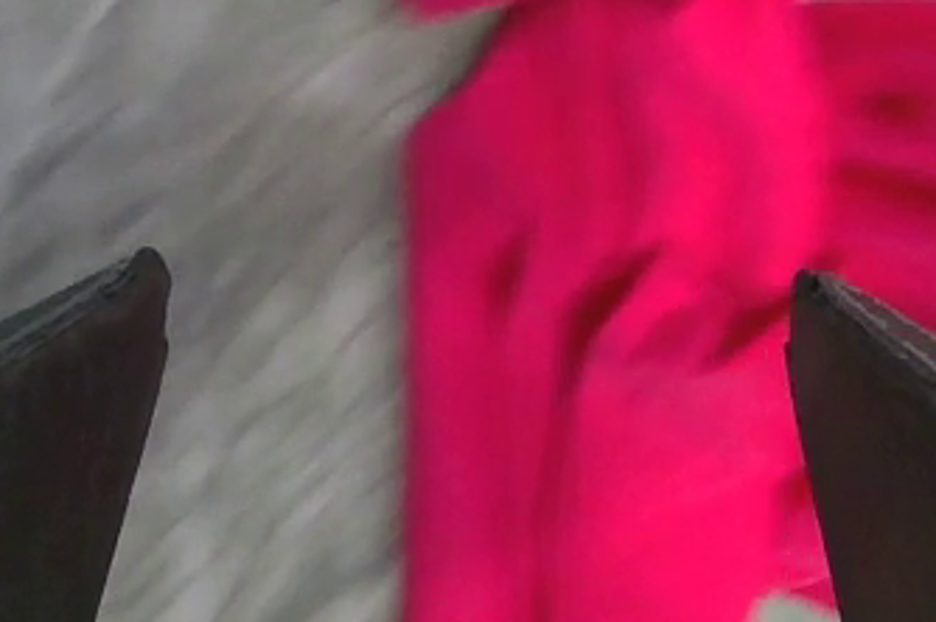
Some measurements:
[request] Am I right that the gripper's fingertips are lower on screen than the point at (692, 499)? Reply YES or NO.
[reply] NO
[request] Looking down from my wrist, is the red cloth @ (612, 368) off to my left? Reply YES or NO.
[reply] NO
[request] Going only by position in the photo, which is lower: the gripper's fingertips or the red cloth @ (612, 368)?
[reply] the red cloth @ (612, 368)
